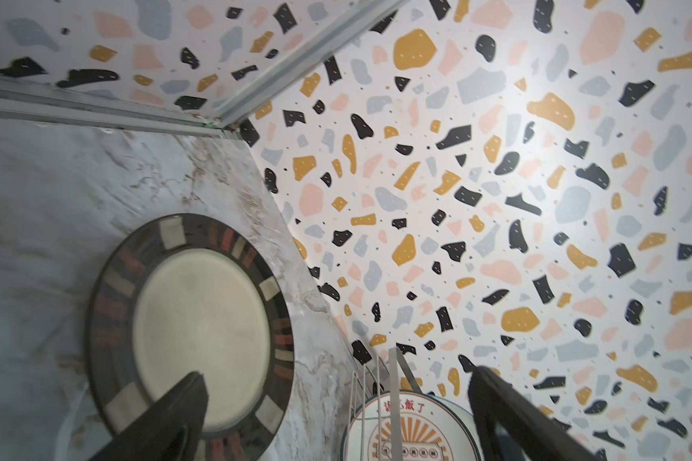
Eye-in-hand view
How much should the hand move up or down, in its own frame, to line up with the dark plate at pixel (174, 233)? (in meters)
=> down 0.026 m
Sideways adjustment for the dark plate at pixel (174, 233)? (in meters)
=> left 0.151 m
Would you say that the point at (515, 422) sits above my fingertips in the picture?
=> no
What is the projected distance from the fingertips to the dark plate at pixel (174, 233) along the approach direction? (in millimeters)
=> 168 mm
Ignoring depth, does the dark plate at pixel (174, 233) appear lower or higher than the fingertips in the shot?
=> higher
